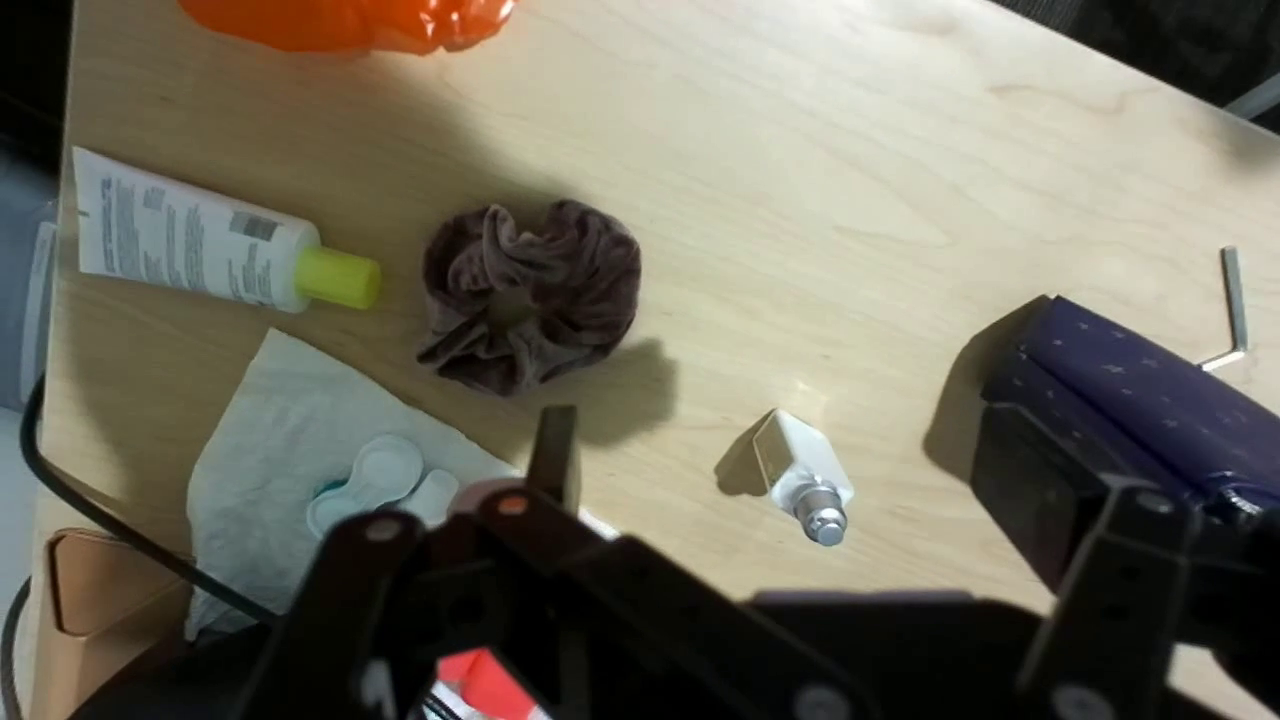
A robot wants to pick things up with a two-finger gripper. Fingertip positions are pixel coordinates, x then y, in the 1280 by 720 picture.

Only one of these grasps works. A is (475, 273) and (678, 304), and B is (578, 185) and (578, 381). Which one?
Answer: B

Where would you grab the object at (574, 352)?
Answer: [[517, 182], [582, 374]]

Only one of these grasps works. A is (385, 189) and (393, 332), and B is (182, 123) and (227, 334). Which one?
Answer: B

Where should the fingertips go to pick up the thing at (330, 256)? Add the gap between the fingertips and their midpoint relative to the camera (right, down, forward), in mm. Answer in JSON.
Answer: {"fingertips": [[227, 165], [236, 311]], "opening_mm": 63, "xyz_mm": [-174, -51, 310]}

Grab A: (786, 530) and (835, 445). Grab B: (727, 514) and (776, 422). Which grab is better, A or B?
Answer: A

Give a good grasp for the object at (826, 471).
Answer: [[781, 528], [837, 450]]

